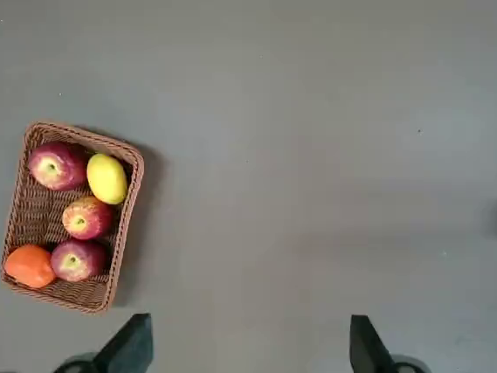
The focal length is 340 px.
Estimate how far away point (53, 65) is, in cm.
57.8
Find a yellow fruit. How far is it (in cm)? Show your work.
Position in the image: (107, 178)
Endpoints: (107, 155), (107, 203)
Span in pixels = 203 − 155 = 48 px
Actual span ≈ 7.9 cm
Distance from the camera = focal length × actual span ÷ span in pixels = 340 × 7.9 ÷ 48 = 56.0 cm
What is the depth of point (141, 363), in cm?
13.1
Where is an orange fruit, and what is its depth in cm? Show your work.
Position in the image: (29, 265)
Endpoints: (23, 284), (42, 247)
Span in pixels = √((42 − 23)² + (284 − 247)²) = 42 px
Actual span ≈ 6.7 cm
Distance from the camera = focal length × actual span ÷ span in pixels = 340 × 6.7 ÷ 42 = 54.2 cm
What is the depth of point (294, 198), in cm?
60.6
